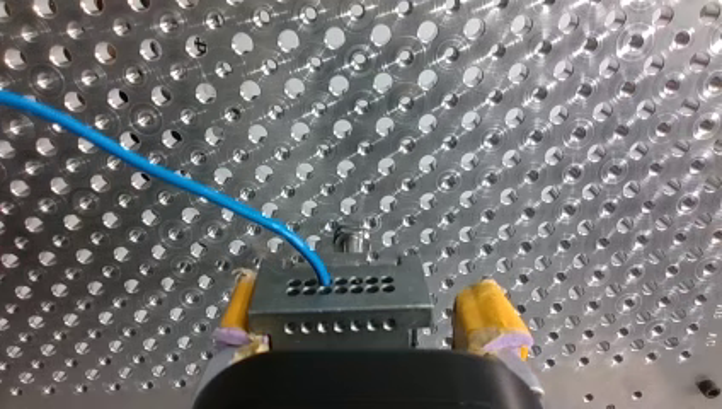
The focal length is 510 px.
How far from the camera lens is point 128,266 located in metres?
0.273

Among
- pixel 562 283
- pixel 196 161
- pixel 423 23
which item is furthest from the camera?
pixel 562 283

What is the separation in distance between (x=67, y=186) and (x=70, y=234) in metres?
0.026

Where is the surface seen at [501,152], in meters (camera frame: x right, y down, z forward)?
(0.066, -0.032, 0.246)

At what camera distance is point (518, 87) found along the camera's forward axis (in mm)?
233

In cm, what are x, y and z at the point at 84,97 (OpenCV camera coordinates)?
(-12.6, -5.5, 23.3)

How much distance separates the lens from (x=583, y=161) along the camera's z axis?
249 mm

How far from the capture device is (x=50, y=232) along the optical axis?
26.4cm

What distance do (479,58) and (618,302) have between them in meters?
0.160

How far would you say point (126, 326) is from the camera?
11.43 inches

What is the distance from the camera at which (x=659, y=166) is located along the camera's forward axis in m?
0.251

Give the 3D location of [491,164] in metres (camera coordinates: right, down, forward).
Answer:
(0.062, -0.026, 0.249)

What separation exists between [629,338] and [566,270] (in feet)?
0.211

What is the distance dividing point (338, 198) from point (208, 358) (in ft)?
0.430

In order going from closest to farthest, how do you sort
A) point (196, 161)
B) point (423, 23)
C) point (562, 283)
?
point (423, 23), point (196, 161), point (562, 283)

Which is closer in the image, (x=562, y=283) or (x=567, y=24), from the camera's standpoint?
(x=567, y=24)

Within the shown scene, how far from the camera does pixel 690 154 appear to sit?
0.813 feet

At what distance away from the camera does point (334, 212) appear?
26.0cm

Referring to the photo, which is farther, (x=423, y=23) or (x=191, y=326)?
(x=191, y=326)

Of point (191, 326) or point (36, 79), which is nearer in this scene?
point (36, 79)

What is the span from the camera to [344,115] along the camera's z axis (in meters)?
0.238

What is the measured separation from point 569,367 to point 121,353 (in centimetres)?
26.4

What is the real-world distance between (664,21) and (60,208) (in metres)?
0.295
